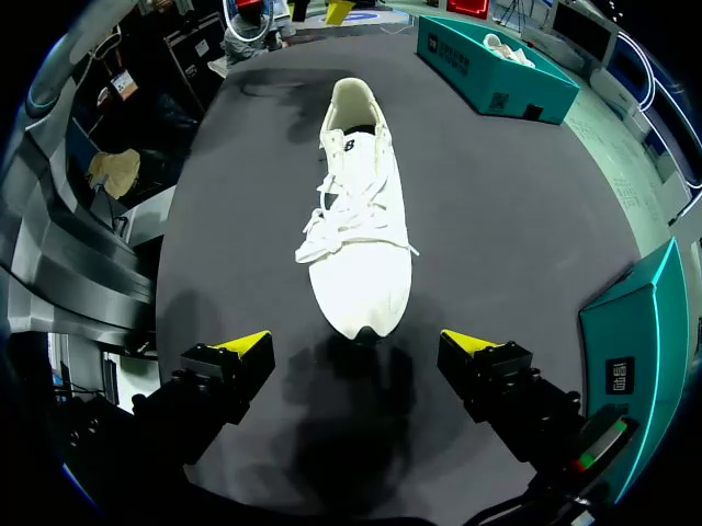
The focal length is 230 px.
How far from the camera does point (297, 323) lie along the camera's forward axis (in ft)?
0.79

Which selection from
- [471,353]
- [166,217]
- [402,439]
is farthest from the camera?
[166,217]

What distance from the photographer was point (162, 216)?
60.2 cm

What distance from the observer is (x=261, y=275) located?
0.868 ft

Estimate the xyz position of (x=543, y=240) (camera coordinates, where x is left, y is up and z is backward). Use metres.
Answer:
(-0.269, 0.016, -0.254)

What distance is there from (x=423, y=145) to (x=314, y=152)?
0.17m

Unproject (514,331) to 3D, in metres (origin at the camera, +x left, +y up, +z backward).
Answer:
(-0.187, -0.094, -0.215)

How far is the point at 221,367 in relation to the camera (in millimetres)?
61

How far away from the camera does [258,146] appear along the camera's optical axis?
356mm

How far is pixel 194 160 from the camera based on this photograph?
14.45 inches

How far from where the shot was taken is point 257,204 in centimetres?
30.6

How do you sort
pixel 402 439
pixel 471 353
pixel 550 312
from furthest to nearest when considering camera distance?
1. pixel 550 312
2. pixel 402 439
3. pixel 471 353

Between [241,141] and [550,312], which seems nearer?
[550,312]

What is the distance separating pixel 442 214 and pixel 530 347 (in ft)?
0.68

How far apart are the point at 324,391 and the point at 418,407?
101 millimetres

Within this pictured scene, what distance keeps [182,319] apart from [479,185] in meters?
0.46

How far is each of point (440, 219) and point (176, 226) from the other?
1.354ft

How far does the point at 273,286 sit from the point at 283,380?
0.361ft

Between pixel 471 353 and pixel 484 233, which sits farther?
pixel 484 233

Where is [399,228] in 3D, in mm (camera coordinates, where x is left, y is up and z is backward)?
(-38, 21, -201)

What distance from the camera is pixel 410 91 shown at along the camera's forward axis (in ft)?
1.30

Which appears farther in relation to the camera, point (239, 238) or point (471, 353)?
point (239, 238)

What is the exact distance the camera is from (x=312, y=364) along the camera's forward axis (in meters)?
0.22
